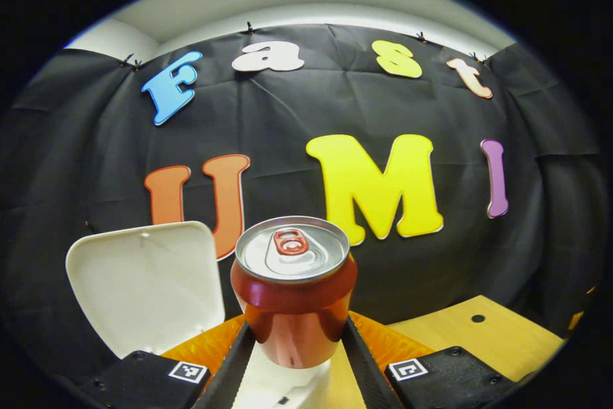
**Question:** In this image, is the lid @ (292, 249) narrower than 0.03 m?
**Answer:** no

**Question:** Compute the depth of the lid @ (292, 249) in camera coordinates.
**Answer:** 0.090 m

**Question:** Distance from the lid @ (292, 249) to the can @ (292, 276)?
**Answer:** 0.016 m

